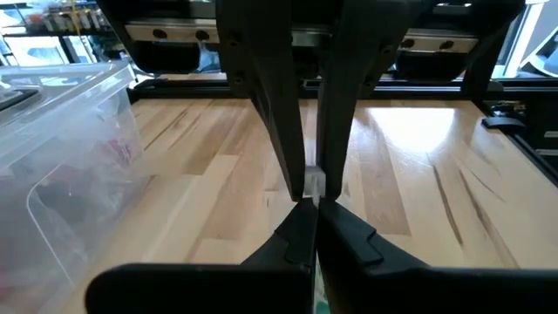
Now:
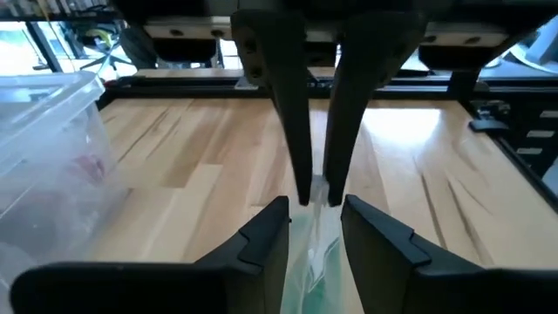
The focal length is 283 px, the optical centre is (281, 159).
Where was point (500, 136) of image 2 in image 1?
[515, 133]
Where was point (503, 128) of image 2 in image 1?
[517, 125]
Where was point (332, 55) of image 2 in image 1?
moved
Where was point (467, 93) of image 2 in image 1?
[480, 93]
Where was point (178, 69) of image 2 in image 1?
[198, 73]
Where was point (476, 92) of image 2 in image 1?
[489, 92]
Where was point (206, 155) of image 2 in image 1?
[223, 147]
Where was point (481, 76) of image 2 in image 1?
[495, 77]
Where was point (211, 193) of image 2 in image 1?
[228, 179]
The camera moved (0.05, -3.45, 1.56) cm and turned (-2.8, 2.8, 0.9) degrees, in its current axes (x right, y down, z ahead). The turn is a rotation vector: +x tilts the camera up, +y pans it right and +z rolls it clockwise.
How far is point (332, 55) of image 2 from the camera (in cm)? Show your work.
Same point in image 1: it moved, so can't triangulate
Depth ≈ 15.6 cm
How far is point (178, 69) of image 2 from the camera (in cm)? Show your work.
Same point in image 1: (198, 73)
Lens distortion: small
Corrected for the turn = (198, 73) rotated by (2.8, -2.8, -0.9) degrees = (180, 58)
Parallax in y = 58 - 69 = -11 px
Pixels from centre = 58 - 159 = -101 px
Depth = (focal length · move down - pixels from centre · move ahead) / parallax = (283 · (-3.45) - (-101) · 1.56) / (-11) = (-976.35 - (-157.56)) / (-11) = -818.79 / (-11) = 74.4 cm
